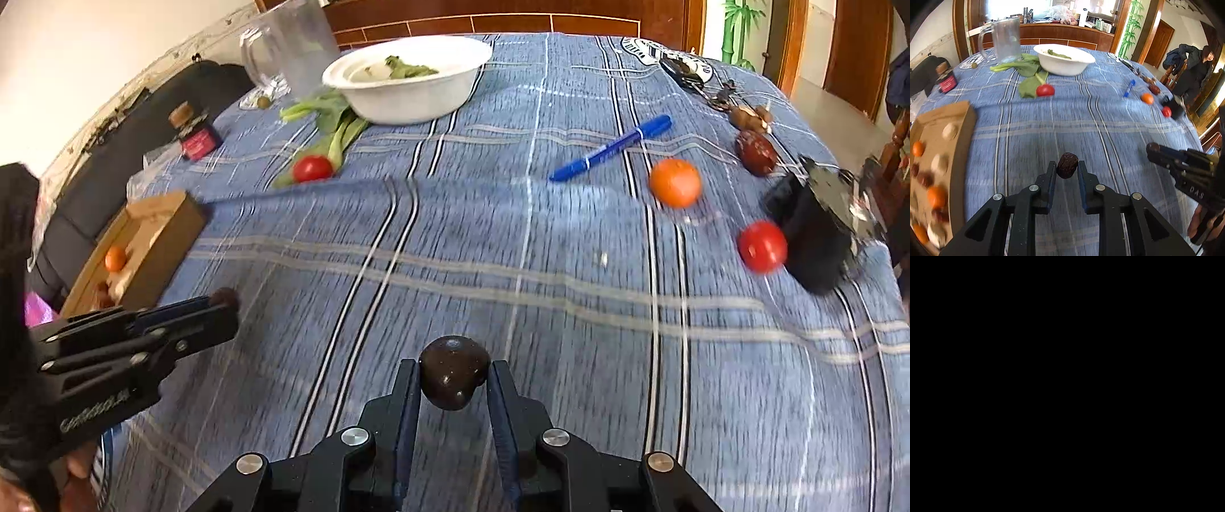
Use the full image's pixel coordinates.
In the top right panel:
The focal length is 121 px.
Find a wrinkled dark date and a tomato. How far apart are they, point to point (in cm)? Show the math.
Wrinkled dark date: at (1067, 165), depth ≈ 11.3 cm
Tomato: at (1045, 90), depth ≈ 19.5 cm
Offset across the image ≈ 11.0 cm
Depth offset = 19.5 − 11.3 = 8.2 cm
Straight-line distance = √(offset across the image² + depth offset²) = √(11.0² + 8.2²) = 13.7 cm
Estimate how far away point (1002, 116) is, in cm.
17.9
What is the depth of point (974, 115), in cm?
15.7
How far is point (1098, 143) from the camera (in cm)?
17.3
